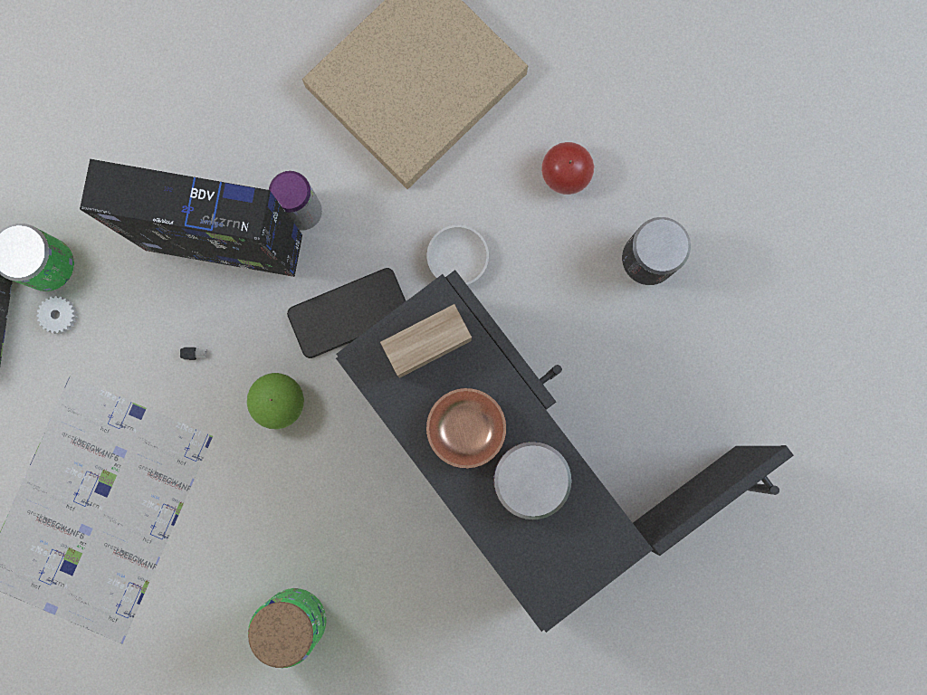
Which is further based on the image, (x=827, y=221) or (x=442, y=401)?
(x=827, y=221)

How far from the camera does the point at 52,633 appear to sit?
160.7cm

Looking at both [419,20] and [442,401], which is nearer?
[442,401]

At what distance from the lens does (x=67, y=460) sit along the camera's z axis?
162.6 cm

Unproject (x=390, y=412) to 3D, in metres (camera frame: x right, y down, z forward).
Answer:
(-0.082, 0.073, 1.376)

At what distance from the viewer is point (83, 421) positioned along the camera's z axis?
5.348 feet

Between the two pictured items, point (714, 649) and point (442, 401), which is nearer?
point (442, 401)

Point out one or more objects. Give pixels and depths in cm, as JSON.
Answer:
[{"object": "can", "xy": [297, 198], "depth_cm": 152.0}, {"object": "bowl", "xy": [458, 252], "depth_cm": 164.7}]

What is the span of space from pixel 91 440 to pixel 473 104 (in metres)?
0.679

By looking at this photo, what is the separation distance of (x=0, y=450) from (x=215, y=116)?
534 millimetres

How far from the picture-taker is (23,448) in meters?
1.627

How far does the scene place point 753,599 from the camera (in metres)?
1.614

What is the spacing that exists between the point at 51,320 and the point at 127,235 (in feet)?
0.644

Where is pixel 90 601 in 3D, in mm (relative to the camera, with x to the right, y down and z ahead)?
(-494, 336, 1611)

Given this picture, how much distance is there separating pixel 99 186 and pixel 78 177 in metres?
0.321

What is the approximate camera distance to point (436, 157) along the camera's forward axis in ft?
5.369

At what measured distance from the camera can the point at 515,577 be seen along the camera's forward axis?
4.466 feet

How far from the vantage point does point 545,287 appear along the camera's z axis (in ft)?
5.404
